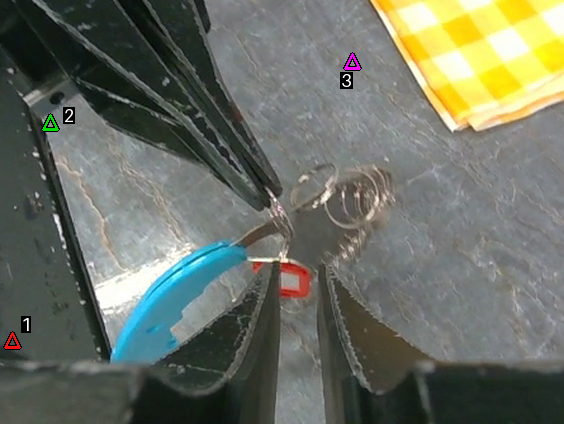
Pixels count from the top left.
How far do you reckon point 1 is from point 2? About 0.154 metres.
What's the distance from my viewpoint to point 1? About 0.318 metres.
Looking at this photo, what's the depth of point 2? About 0.366 metres.
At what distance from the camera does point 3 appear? About 0.375 metres.
